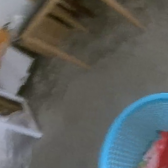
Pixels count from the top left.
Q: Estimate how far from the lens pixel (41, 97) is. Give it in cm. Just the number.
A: 136
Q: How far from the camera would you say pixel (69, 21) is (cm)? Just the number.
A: 115
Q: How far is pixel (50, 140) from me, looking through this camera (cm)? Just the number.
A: 102
